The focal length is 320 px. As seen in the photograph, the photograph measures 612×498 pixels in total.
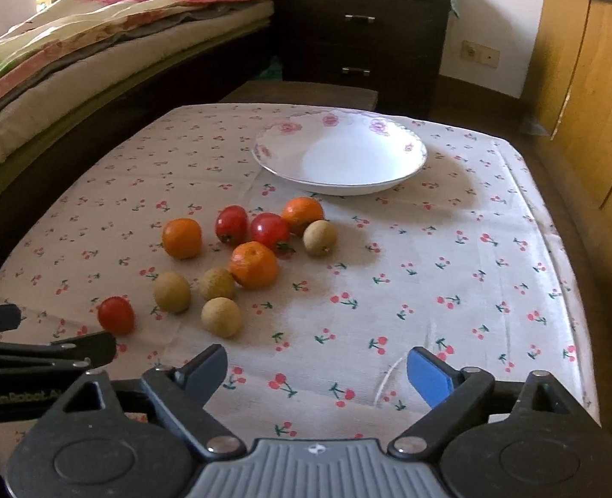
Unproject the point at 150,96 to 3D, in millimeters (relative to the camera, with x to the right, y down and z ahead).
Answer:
(-286, -284, 487)

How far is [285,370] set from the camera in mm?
190

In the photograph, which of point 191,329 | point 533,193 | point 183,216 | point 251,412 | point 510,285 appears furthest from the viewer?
point 533,193

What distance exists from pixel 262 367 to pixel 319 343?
0.132 feet

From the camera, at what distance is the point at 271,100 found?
52.8 cm

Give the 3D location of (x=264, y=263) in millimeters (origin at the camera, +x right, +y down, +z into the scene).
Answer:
(-29, 10, 223)

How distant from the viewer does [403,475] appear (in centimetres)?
4.4

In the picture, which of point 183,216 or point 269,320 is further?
point 183,216

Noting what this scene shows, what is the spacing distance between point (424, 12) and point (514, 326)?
1014 millimetres

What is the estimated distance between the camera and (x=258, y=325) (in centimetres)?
21.3

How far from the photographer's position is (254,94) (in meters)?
0.554

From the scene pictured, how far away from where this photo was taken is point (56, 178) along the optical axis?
0.331m

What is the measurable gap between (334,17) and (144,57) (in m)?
0.701

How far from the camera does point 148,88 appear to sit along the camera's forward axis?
0.478 metres

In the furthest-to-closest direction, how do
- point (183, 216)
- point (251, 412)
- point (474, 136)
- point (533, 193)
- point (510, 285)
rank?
point (474, 136) → point (533, 193) → point (183, 216) → point (510, 285) → point (251, 412)

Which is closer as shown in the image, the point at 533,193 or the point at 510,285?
the point at 510,285

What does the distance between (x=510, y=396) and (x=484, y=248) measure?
0.727ft

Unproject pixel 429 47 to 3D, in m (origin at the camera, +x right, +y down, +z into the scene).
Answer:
(0.395, -0.676, 0.844)

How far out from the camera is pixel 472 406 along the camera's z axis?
0.209 feet

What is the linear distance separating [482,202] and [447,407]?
30.4cm

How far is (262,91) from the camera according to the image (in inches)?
22.46

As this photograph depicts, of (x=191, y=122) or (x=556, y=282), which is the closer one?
(x=556, y=282)

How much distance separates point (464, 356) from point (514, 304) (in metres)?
0.073
